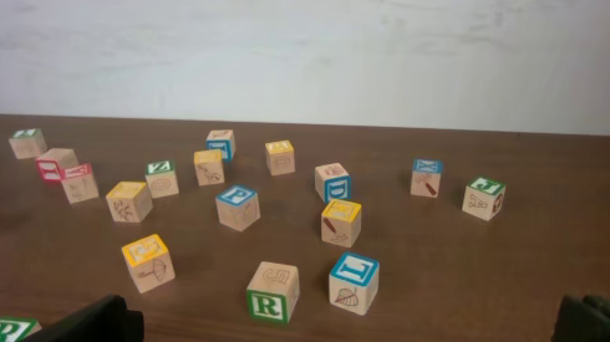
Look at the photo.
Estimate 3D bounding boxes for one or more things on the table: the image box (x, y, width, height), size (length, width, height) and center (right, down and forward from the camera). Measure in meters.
- wooden alphabet block: [246, 261, 54, 64], [0.033, 0.028, 0.033], [-0.022, 0.094, 0.307] m
- wooden alphabet block: [329, 252, 51, 64], [0.031, 0.029, 0.035], [0.039, 0.089, 0.309] m

